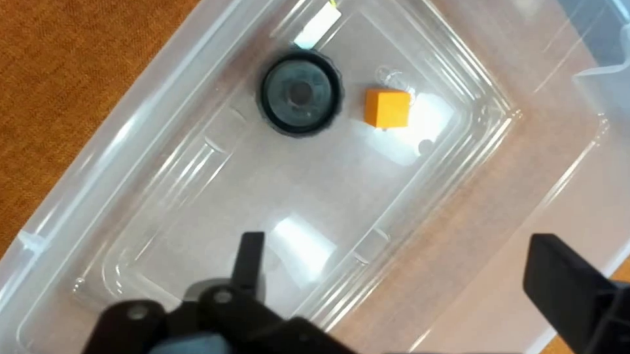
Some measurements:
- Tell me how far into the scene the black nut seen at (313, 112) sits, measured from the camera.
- ~34.3 cm
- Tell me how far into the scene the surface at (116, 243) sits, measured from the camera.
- ~36.0 cm
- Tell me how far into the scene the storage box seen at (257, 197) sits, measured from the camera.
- ~36.7 cm
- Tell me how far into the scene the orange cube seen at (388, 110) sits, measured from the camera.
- ~34.4 cm
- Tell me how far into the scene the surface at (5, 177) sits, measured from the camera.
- ~32.8 cm
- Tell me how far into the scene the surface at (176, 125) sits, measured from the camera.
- ~34.0 cm
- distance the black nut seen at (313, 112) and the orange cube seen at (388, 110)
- ~5.4 cm
